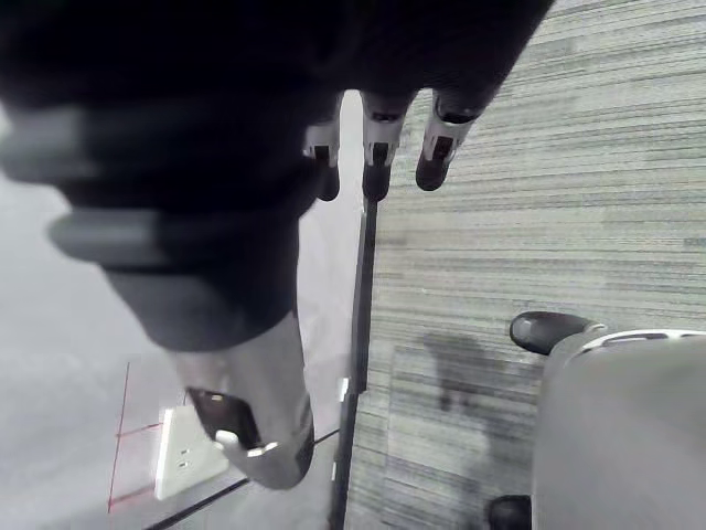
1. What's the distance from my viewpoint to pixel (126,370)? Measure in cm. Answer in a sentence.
From the viewpoint of this photo, pixel (126,370) is 27.5 cm away.
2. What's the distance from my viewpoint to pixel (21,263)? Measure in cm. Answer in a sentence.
From the viewpoint of this photo, pixel (21,263) is 21.3 cm away.
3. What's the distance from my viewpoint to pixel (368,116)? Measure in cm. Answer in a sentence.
From the viewpoint of this photo, pixel (368,116) is 12.9 cm away.
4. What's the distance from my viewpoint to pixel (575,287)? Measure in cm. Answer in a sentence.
From the viewpoint of this photo, pixel (575,287) is 52.9 cm away.
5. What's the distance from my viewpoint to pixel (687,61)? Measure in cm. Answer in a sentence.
From the viewpoint of this photo, pixel (687,61) is 50.3 cm away.
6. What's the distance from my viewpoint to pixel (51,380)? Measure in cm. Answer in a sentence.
From the viewpoint of this photo, pixel (51,380) is 23.0 cm away.
